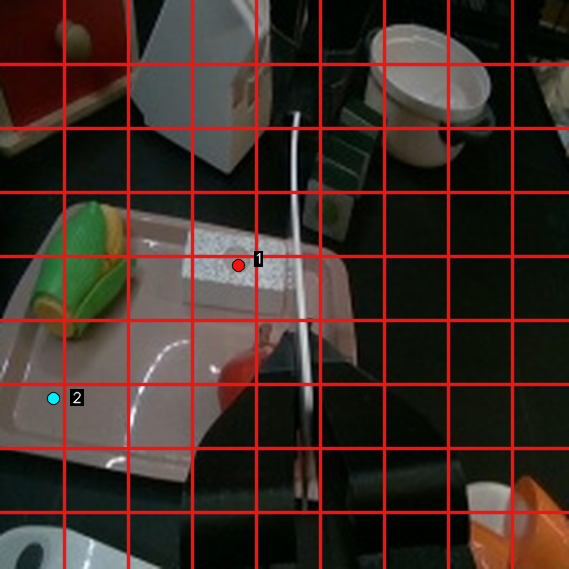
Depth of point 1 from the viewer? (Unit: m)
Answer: 0.296
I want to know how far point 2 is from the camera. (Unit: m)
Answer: 0.258
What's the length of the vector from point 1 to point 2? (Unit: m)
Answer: 0.130
